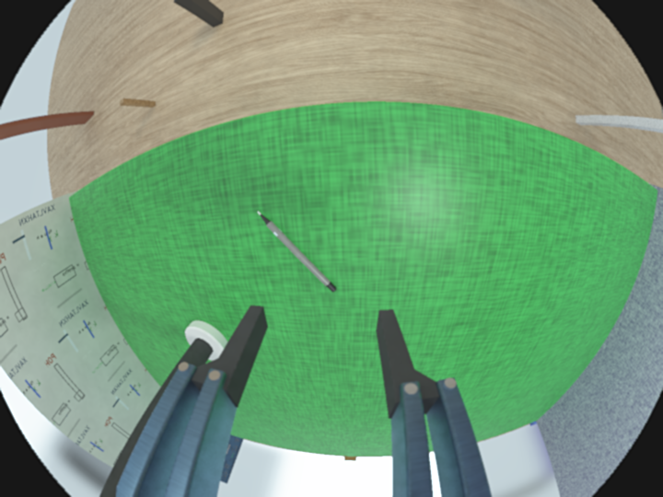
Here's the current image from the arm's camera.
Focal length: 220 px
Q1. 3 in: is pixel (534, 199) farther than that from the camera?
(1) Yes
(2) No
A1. 1

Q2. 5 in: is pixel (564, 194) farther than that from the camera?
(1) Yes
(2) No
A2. 1

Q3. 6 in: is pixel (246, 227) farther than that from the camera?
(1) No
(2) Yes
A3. 2

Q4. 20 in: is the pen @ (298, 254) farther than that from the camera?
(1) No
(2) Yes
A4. 1

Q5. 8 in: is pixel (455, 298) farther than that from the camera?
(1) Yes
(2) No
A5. 1

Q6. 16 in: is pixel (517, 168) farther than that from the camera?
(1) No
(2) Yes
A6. 1

